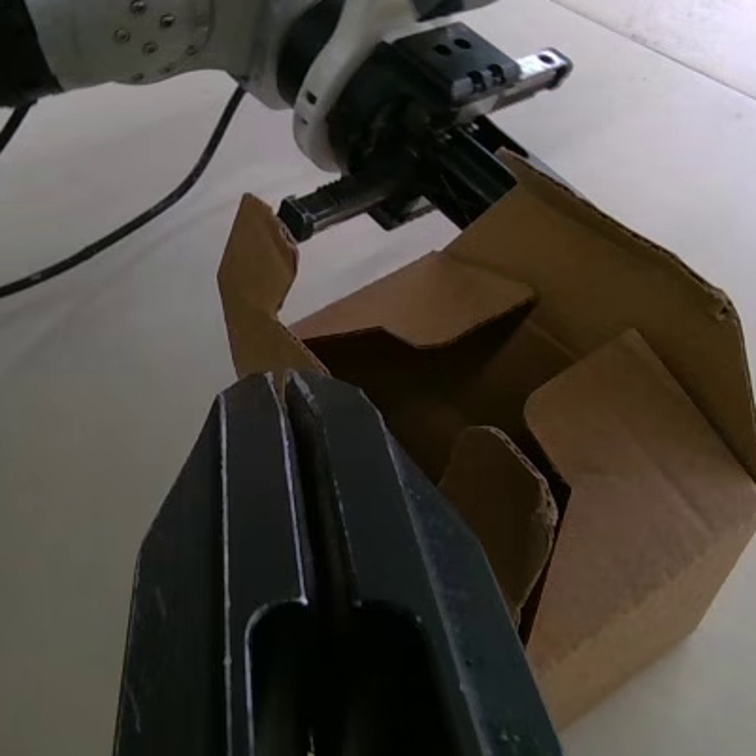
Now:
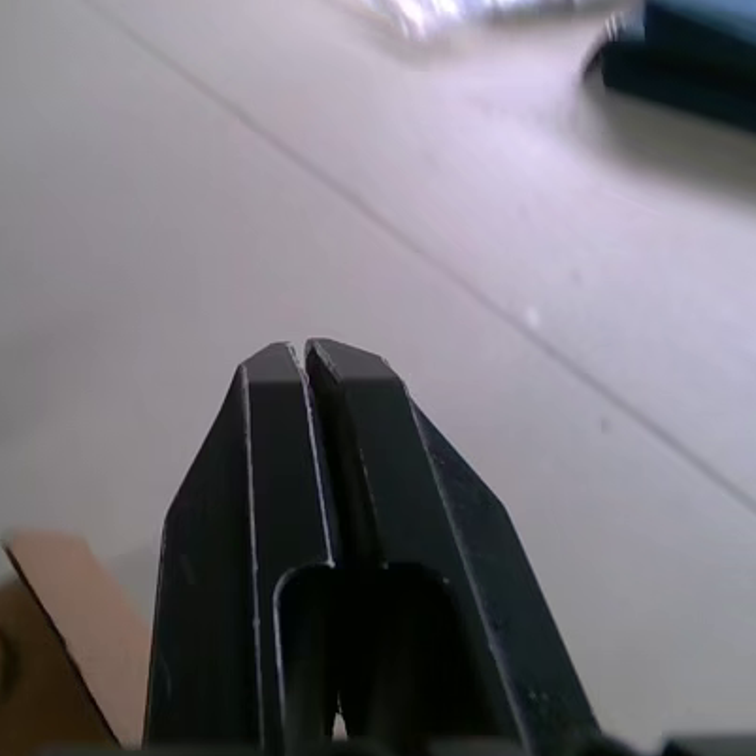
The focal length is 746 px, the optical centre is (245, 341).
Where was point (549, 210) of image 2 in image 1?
out of view
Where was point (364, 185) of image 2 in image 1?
[709, 72]
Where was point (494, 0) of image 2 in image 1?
out of view
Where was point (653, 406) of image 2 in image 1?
out of view
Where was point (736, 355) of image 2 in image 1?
out of view
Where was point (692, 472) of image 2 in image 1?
out of view
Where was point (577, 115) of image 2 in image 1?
out of view
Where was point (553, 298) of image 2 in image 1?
out of view
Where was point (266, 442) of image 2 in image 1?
on the gripper
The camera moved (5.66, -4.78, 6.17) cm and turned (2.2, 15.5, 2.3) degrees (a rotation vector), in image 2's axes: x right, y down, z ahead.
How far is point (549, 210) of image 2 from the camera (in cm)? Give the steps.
Same point in image 1: out of view, so can't triangulate
Estimated depth ~ 30.1 cm
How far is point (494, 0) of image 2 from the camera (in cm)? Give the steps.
Same point in image 1: out of view, so can't triangulate
Estimated depth ~ 43.7 cm
